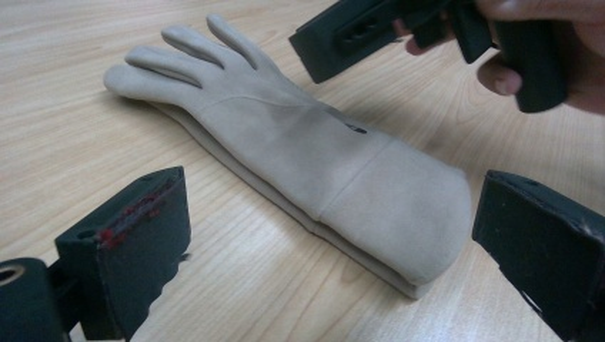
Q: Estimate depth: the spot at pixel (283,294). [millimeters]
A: ~135 mm
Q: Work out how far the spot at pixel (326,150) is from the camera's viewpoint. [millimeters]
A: ~172 mm
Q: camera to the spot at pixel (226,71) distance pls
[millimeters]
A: ~197 mm
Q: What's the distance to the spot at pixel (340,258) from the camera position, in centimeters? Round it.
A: ~15 cm
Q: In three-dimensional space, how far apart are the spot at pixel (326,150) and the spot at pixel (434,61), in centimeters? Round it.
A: ~26 cm
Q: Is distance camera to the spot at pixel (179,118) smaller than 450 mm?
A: yes
